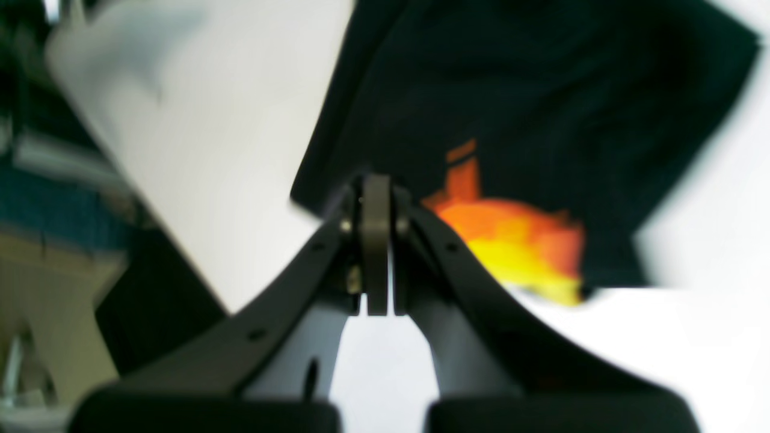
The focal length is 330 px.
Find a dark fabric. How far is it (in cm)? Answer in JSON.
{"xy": [586, 86], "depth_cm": 17.2}
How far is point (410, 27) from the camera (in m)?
0.22
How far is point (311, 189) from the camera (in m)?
0.23
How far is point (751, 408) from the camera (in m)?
0.12
